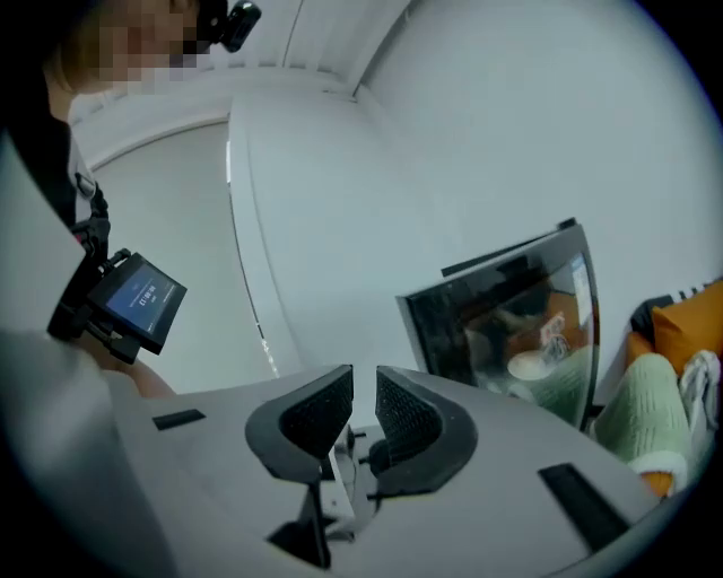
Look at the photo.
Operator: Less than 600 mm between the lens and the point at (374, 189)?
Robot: no
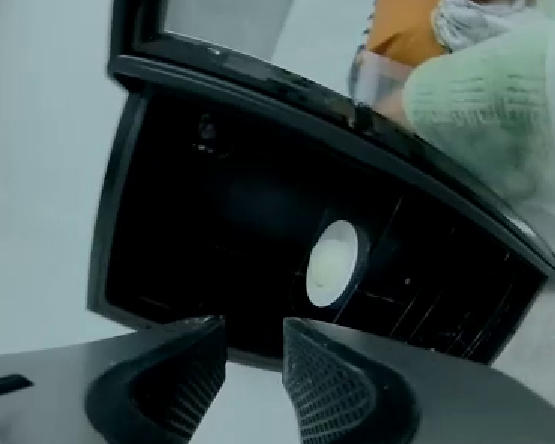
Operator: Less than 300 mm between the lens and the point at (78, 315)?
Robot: no
